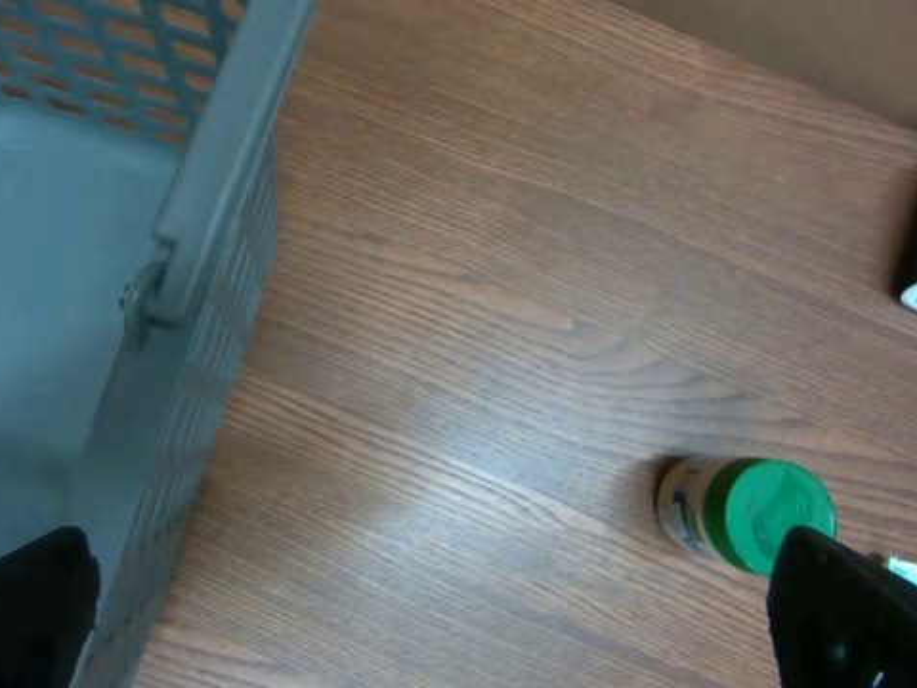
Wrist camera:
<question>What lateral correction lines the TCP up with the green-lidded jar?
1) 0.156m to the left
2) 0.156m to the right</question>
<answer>2</answer>
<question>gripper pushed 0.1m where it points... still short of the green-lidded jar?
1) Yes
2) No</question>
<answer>1</answer>
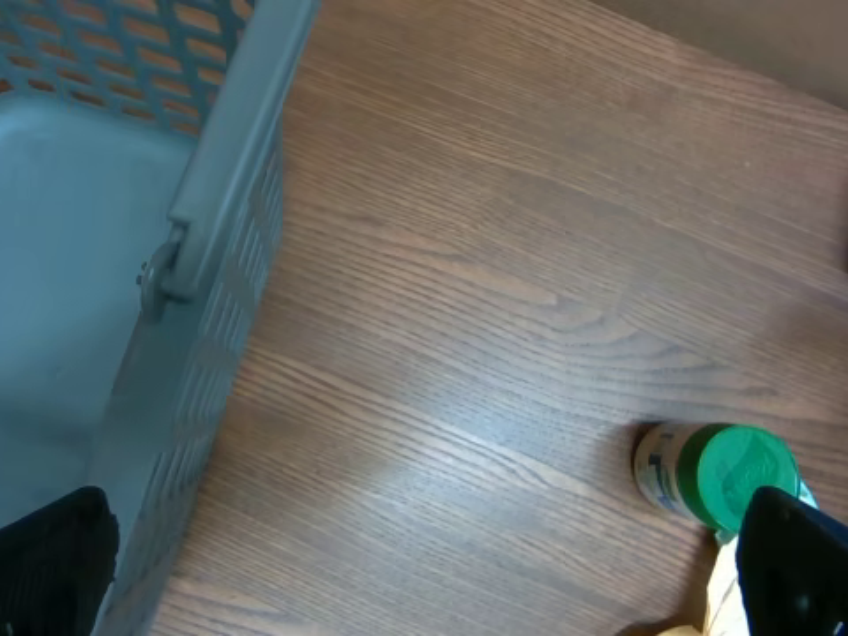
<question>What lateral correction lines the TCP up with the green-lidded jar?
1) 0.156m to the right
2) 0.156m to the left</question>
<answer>1</answer>
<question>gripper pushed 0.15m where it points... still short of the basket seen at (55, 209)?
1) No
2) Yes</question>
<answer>2</answer>
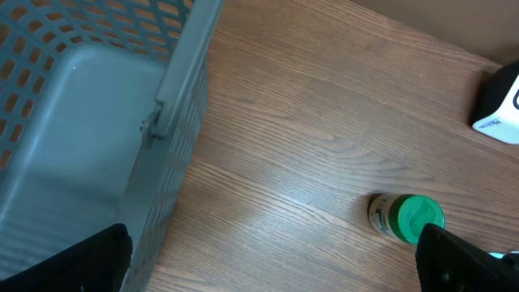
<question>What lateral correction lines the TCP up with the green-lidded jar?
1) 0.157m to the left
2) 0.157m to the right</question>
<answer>2</answer>
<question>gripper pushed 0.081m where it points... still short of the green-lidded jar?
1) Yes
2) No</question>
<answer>1</answer>
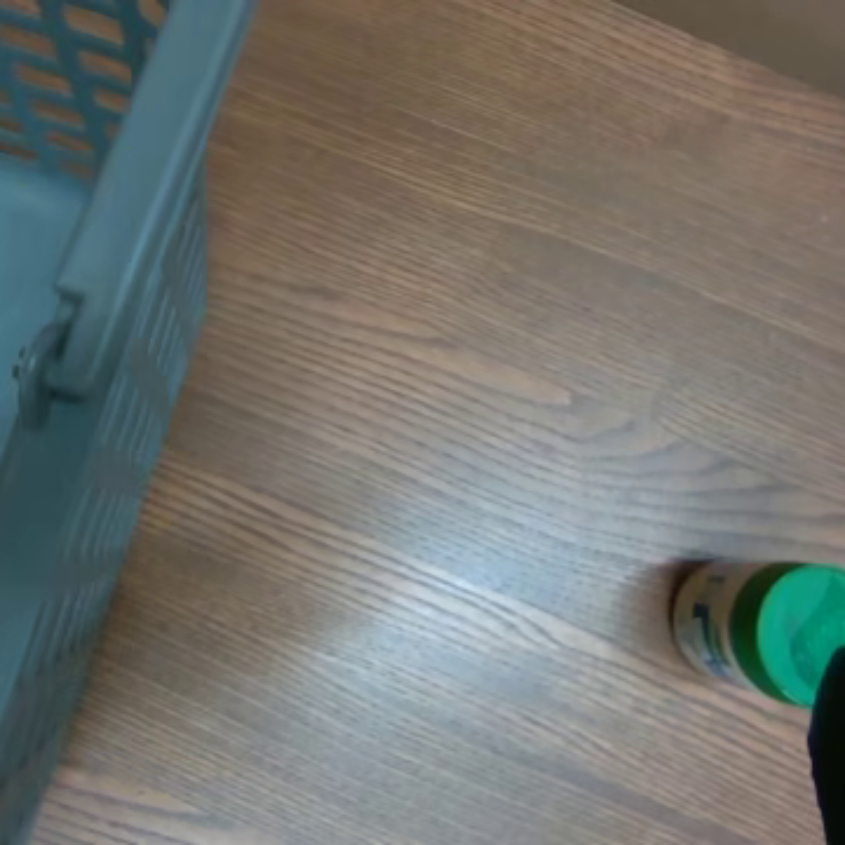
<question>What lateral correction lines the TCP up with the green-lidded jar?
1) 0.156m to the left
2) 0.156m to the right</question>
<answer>2</answer>
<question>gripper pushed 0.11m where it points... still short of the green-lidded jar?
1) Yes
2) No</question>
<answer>1</answer>
